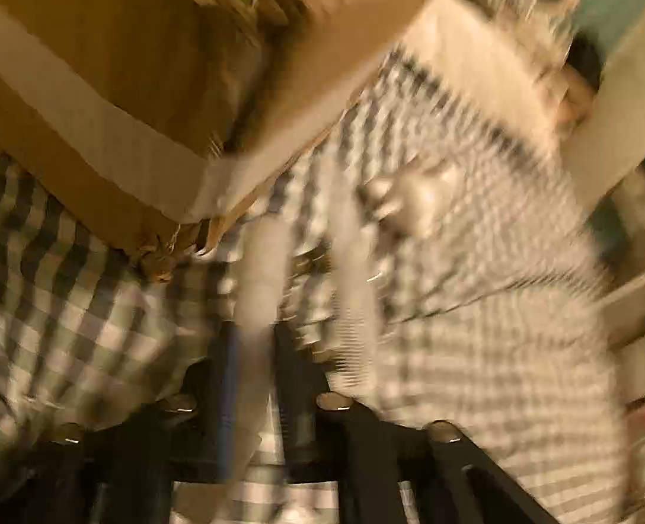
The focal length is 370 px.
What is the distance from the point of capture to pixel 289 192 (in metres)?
0.216

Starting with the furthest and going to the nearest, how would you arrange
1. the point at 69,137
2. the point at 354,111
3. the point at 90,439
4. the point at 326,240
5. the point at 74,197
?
1. the point at 354,111
2. the point at 326,240
3. the point at 74,197
4. the point at 69,137
5. the point at 90,439

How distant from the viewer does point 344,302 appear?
17.7 centimetres

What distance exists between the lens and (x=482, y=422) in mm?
222

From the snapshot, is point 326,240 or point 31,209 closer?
point 31,209

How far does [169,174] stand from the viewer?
0.092 metres

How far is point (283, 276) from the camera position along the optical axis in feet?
0.450

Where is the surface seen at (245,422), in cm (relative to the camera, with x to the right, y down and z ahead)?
(-2.2, 5.1, 10.6)

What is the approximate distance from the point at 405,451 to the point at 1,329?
15.8 centimetres

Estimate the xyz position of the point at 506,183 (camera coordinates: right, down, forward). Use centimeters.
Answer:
(21.6, -8.5, 37.7)

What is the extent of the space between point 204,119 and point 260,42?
0.074 feet

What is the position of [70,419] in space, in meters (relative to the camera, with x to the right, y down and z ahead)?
(-0.100, 0.069, 0.115)

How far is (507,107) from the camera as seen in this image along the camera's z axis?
16.63 inches

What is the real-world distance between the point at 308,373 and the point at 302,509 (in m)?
0.082

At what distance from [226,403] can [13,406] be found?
0.351ft

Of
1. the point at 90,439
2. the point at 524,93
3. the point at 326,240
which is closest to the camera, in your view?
the point at 90,439

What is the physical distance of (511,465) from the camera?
0.206 meters

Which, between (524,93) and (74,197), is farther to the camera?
(524,93)

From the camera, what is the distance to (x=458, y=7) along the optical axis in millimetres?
466

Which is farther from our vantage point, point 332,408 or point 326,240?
point 326,240

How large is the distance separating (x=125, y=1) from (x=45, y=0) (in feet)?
0.109

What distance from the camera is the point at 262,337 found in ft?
0.386

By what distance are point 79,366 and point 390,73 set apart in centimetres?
36.5
